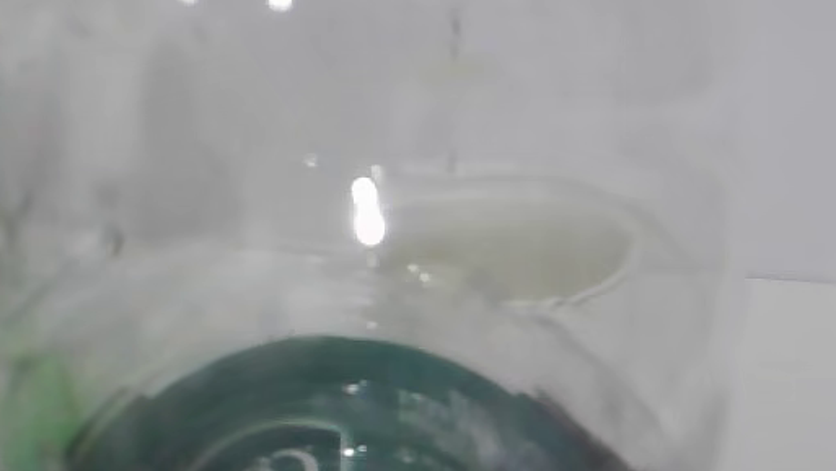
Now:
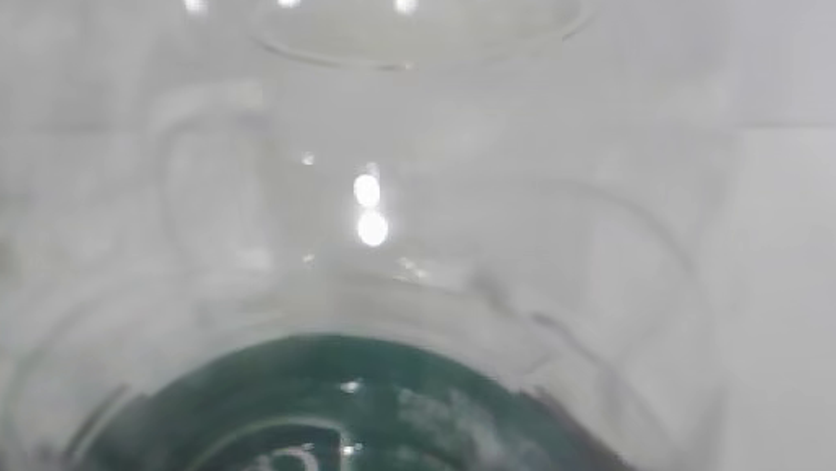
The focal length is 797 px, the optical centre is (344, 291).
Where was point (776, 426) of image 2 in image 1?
out of view
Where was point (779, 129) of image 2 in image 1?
[800, 282]
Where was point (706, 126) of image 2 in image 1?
[735, 273]
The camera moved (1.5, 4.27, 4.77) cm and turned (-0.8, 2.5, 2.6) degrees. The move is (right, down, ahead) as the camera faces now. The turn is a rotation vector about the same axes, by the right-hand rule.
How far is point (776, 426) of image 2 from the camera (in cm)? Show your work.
Match in image 1: out of view, so can't triangulate
Estimated depth ~ 17.0 cm
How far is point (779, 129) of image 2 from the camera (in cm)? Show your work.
Match in image 1: (800, 282)
Lens distortion: small
With the camera's turn undone = (800, 282) rotated by (0.8, -2.5, -2.6) degrees = (754, 252)
Shift in y = 252 - 129 = 123 px
Pixels from centre = 252 - 291 = -39 px
Depth = (focal length * move down - pixels from centre * move ahead) / shift = (797 * 4.27 - (-39) * 4.77) / 123 = (3403.19 - (-186.03)) / 123 = 3589.22 / 123 = 29.2 cm
